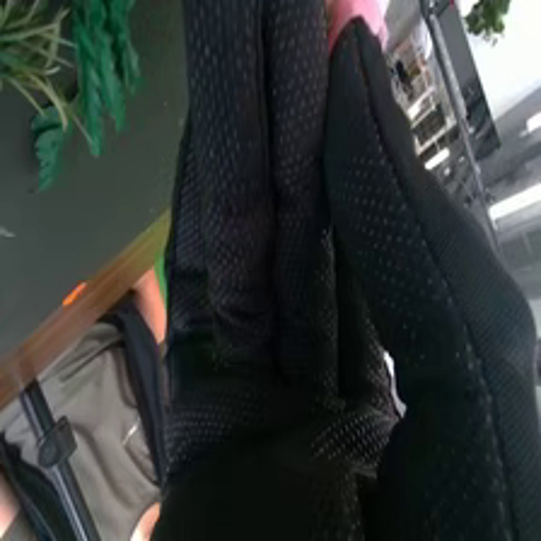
Question: So how far away from us is point (22, 276) in this picture? (in cm)
Answer: 16cm.

Question: Say which is more distant from the camera: point (237, 406) or point (37, 276).
Answer: Point (37, 276).

Question: Quick one: depth of point (493, 281)? (in cm)
Answer: 6cm.

